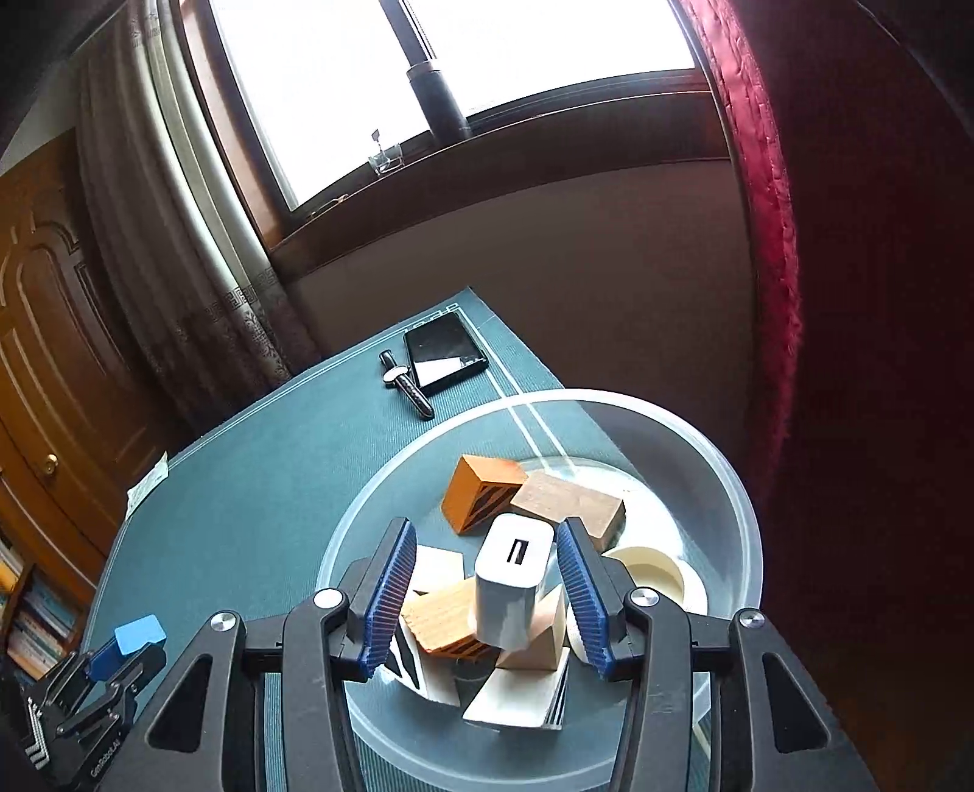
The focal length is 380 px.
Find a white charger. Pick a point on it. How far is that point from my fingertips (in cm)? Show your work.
Where the fingertips would meet: pixel (492, 532), depth: about 12.9 cm
White charger: pixel (511, 585), depth: about 10.2 cm
Ahead = object depth - fingertip depth = 10.2 - 12.9 = -2.7 cm
Right of the fingertips: about 0.5 cm
Down from the fingertips: about 0.9 cm
Total distance = sqrt(ahead^2 + right^2 + down^2) = sqrt((-2.7)^2 + 0.5^2 + 0.9^2) = 2.9 cm
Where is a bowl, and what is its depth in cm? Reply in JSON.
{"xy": [730, 487], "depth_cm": 14.7}
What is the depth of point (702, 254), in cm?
47.8
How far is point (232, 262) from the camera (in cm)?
71.2
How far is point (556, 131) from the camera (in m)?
0.430
